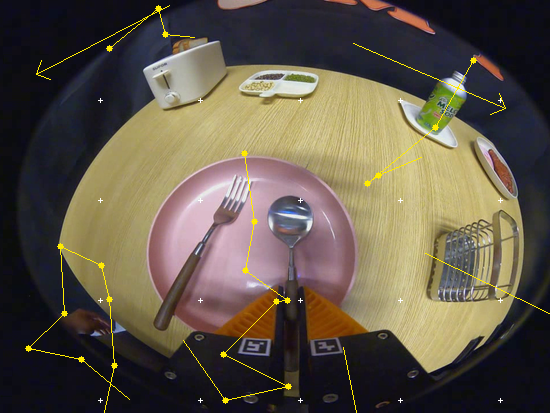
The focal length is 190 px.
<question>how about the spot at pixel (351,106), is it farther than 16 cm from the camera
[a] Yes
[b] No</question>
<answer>a</answer>
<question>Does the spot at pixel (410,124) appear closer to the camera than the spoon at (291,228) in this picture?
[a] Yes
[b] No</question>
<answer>b</answer>
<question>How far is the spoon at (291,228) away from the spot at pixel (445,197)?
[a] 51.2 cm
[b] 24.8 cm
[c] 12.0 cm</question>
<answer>b</answer>
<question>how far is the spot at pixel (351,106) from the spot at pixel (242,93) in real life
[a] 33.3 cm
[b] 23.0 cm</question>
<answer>b</answer>
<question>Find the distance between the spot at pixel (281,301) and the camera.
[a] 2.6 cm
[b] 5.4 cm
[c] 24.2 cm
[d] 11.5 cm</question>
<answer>d</answer>
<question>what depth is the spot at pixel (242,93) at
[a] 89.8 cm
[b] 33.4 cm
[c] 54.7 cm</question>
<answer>b</answer>
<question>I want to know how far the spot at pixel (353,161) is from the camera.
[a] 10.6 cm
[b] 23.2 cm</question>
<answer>b</answer>
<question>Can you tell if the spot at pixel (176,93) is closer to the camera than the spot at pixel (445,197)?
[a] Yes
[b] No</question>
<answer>b</answer>
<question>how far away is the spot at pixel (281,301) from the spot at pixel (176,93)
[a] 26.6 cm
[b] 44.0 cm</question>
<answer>b</answer>
